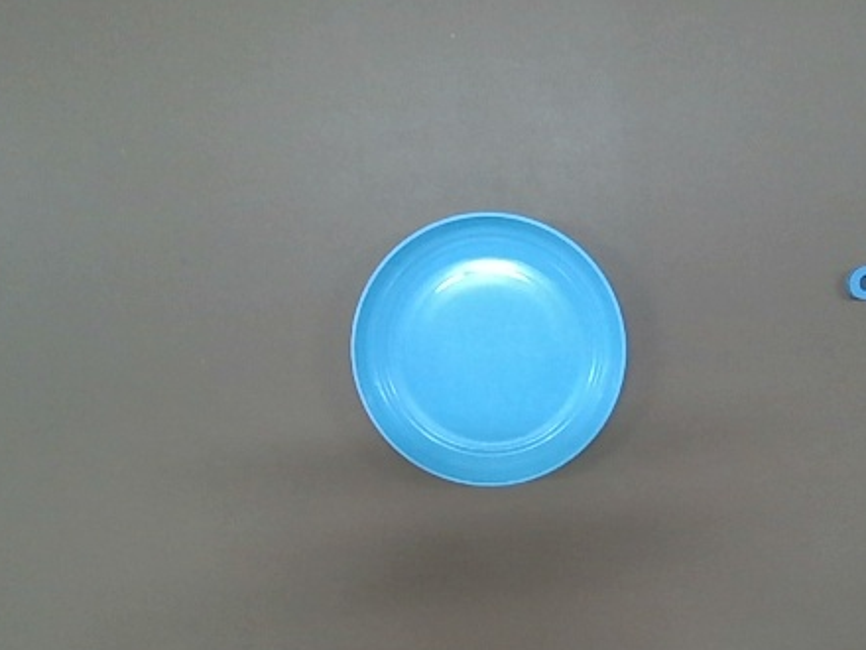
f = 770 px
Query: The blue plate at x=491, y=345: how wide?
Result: 19.5 cm
